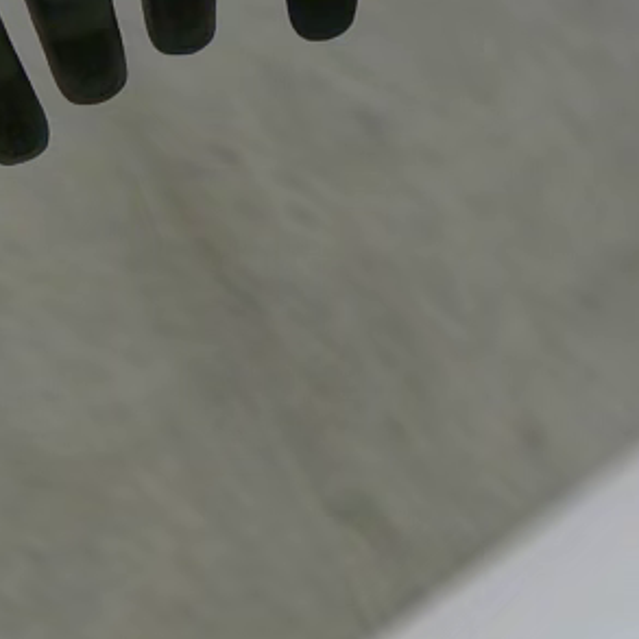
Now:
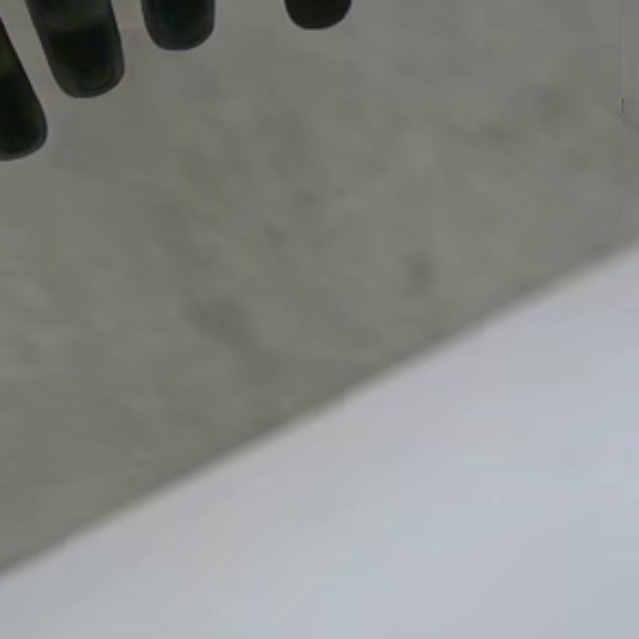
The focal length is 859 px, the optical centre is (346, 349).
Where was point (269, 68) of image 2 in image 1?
[370, 282]
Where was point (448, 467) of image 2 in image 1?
out of view
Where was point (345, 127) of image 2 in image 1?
[445, 320]
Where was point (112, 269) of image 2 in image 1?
[254, 481]
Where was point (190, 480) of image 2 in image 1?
out of view
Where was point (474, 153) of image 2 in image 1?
[567, 321]
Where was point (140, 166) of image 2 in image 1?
[269, 388]
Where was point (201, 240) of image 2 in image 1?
[329, 444]
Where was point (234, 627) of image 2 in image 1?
out of view
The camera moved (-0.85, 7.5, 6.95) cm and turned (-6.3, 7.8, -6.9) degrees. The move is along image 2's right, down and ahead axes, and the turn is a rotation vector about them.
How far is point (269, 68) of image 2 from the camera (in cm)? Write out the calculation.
Same point in image 1: (370, 282)
Lens distortion: small
With the camera's turn undone = (370, 282) rotated by (6.3, -7.8, 6.9) degrees = (266, 182)
Parallax in y = 182 - 68 = 114 px
Pixels from centre = 182 - 349 = -167 px
Depth = (focal length × move down - pixels from centre × move ahead) / parallax = (859 × 7.5 - (-167) × 6.95) / 114 = (6442.5 - (-1160.65)) / 114 = 7603.15 / 114 = 66.7 cm
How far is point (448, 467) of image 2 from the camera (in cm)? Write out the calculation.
Same point in image 1: out of view, so can't triangulate
Depth by eye ≈ 54.3 cm
